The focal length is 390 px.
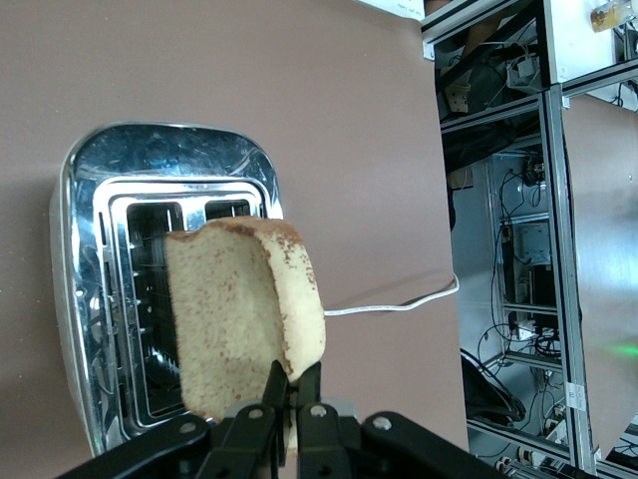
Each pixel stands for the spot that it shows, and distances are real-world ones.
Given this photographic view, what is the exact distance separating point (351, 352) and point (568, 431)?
1.083 metres

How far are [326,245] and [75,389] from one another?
0.364 m

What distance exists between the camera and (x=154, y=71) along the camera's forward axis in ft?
1.382

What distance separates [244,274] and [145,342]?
12.6cm

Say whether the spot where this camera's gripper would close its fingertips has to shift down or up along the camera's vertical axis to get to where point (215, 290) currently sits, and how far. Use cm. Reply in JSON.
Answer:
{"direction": "up", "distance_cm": 3.6}

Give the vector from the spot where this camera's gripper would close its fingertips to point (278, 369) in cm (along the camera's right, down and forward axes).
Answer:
(-0.6, -1.0, -1.4)

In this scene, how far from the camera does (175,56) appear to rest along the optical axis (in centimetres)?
43.7

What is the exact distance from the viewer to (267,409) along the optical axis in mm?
119

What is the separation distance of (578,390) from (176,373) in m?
1.322

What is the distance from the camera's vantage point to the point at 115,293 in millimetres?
237

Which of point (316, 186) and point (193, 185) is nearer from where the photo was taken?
point (193, 185)

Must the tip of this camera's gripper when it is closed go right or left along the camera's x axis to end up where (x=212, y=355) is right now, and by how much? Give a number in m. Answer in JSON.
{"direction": "left", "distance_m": 0.041}

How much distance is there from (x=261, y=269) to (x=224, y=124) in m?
0.358

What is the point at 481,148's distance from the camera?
143.6cm

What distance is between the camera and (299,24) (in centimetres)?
54.6

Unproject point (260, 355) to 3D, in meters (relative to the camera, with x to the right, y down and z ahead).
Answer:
(-0.026, 0.049, 0.165)

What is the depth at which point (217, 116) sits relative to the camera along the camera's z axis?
0.465m

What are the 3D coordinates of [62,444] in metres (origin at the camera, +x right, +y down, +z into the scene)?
(-0.241, 0.189, 0.356)

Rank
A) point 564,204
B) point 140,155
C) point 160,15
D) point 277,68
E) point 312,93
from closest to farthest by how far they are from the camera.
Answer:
point 140,155 → point 160,15 → point 277,68 → point 312,93 → point 564,204

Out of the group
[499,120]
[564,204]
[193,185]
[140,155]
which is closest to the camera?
[140,155]

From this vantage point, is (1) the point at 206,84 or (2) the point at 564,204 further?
(2) the point at 564,204

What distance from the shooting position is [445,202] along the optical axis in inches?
29.02

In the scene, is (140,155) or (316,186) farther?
(316,186)

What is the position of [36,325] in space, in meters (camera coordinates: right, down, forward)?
(-0.260, 0.077, 0.348)

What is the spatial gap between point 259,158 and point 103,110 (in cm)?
20.7

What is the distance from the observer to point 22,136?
348mm

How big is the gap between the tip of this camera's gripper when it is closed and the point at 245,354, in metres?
0.026
